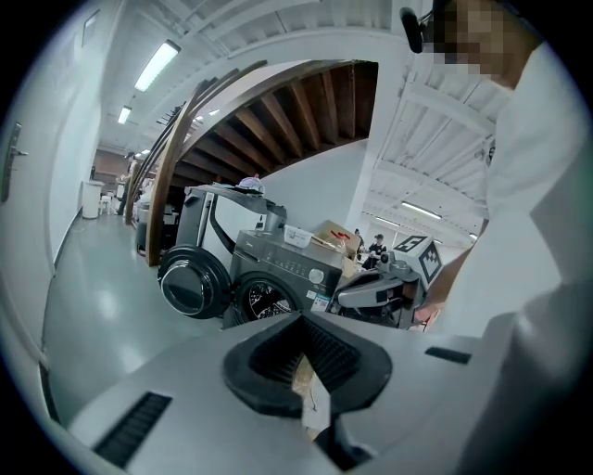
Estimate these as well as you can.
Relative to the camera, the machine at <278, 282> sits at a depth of 26.3 in.
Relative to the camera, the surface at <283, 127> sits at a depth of 51.2 in.
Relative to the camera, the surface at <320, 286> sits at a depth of 23.8 in.
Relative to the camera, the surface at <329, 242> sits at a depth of 56.2 in.
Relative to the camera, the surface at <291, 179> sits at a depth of 82.8 in.
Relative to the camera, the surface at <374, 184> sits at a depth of 132.8 in.
